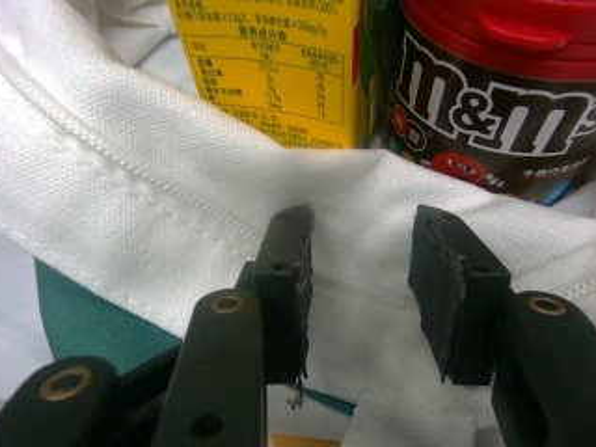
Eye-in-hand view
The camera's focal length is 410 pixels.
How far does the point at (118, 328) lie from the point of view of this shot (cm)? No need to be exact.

11

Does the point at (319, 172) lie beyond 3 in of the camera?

yes

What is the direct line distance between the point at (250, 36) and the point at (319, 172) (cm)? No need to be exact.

4

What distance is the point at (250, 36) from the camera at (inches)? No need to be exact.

4

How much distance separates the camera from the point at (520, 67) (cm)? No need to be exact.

8

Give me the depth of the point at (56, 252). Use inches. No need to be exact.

4

